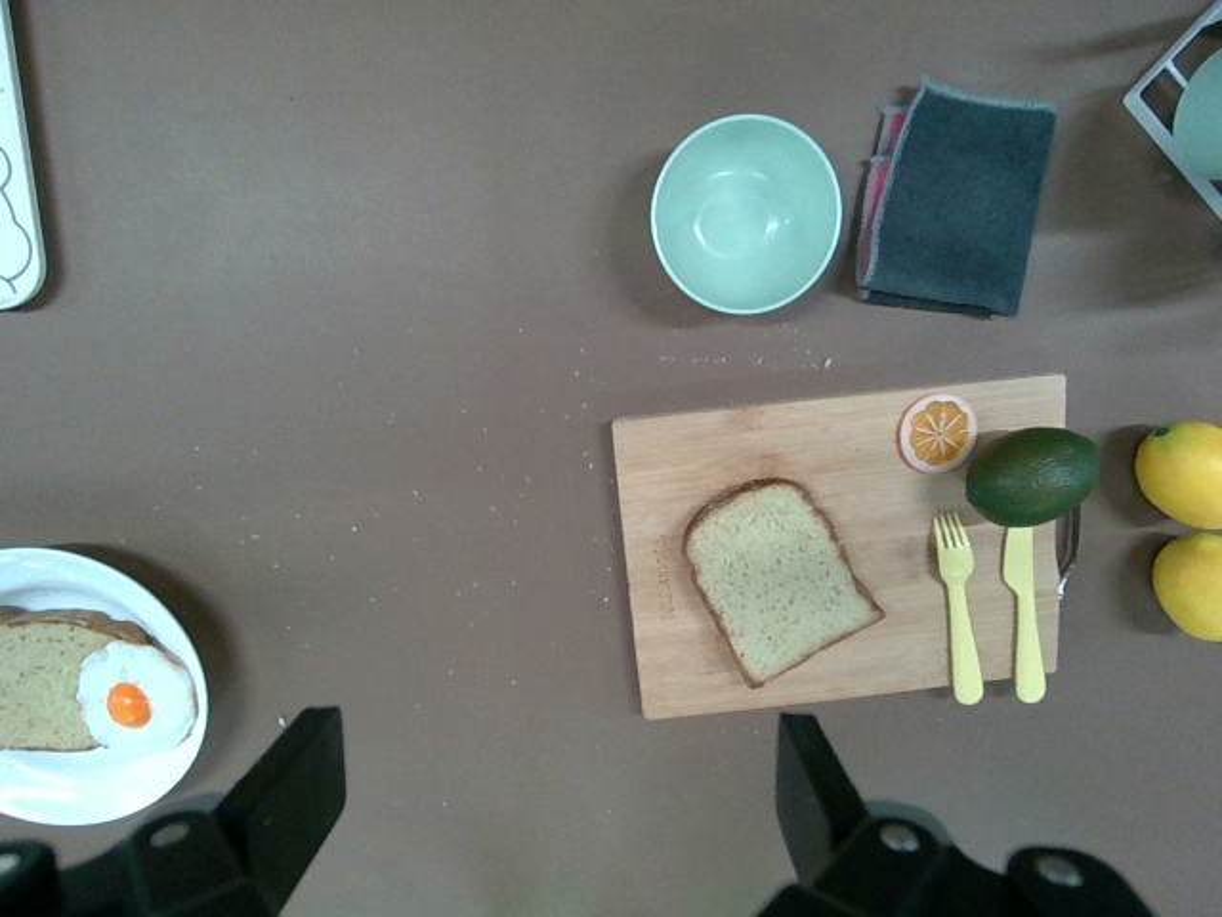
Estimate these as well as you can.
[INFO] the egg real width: 8.9 centimeters
